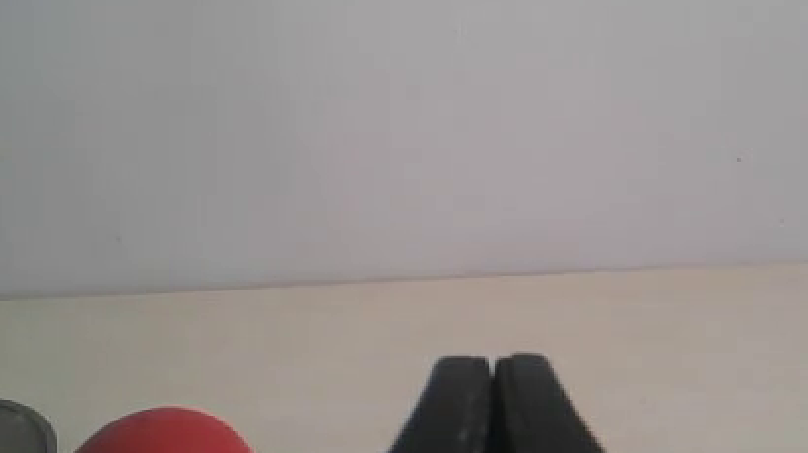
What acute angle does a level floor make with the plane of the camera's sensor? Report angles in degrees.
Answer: around 68°
